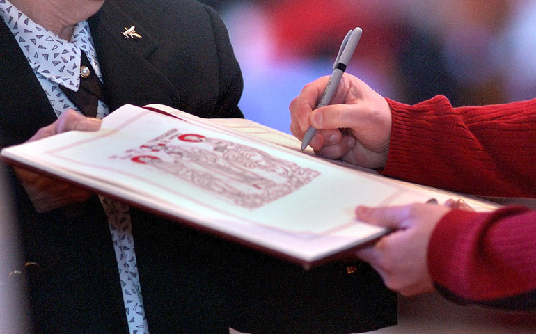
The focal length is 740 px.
Roughly how long would you say the silver pen at pixel (335, 76) is?
A. 0.267 m
B. 0.136 m
C. 0.069 m
B.
